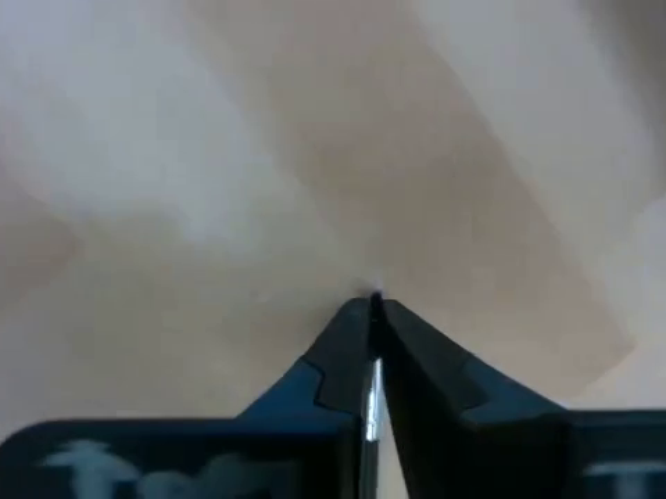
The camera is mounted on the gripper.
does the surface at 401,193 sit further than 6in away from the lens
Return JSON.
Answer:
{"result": false}
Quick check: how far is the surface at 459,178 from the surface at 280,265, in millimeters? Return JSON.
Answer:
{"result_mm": 45}
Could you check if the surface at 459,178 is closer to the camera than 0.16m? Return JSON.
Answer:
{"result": true}
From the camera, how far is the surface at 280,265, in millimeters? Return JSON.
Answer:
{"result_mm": 102}
